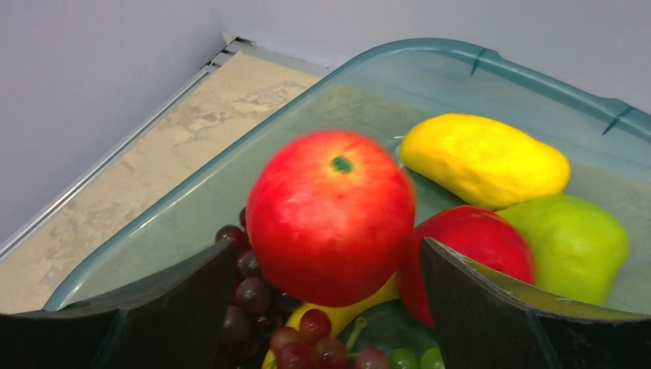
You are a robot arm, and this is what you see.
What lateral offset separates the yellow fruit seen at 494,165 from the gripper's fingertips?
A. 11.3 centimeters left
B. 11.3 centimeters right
B.

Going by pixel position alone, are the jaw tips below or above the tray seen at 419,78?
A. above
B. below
B.

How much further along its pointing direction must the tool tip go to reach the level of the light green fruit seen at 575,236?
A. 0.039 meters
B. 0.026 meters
B.

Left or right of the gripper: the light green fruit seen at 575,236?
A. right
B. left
A.

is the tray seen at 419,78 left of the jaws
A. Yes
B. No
B.

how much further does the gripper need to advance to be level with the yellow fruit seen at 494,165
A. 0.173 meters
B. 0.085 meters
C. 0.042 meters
B.

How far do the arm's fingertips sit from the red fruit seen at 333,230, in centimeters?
1.0 centimeters.

